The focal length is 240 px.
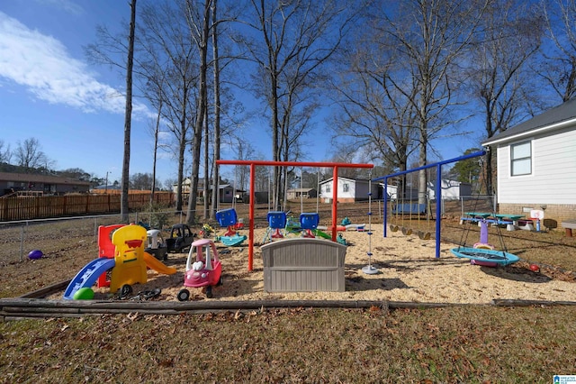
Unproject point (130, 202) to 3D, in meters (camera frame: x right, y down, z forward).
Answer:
(-20.15, 1.32, 30.75)

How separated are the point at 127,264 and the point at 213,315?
2.29 m

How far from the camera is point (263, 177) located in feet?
163

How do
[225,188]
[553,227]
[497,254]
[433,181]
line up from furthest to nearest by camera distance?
1. [225,188]
2. [433,181]
3. [553,227]
4. [497,254]

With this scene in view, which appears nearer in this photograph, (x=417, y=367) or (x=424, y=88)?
(x=417, y=367)

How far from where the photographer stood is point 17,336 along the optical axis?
3.16 metres

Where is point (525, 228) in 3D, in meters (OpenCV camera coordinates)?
(10.83, 1.66, 11.01)

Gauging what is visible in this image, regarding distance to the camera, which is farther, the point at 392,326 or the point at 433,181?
the point at 433,181

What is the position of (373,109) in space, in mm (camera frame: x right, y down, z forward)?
(6934, -6714, 19656)

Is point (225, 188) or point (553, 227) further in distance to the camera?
point (225, 188)

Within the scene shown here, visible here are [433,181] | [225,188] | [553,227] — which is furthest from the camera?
[225,188]

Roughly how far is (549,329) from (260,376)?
3741 mm

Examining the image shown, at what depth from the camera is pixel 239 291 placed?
4.57 meters

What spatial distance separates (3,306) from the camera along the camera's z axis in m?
3.62

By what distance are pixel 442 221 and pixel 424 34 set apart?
1193cm

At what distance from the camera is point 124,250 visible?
4.71m

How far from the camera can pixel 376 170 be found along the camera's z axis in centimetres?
5334

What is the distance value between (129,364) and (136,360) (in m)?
0.08

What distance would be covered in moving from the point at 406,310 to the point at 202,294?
350cm

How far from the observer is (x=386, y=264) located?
6.32 meters

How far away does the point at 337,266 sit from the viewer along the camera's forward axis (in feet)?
14.6

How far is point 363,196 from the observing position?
37.6 m

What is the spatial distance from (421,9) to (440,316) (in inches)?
752
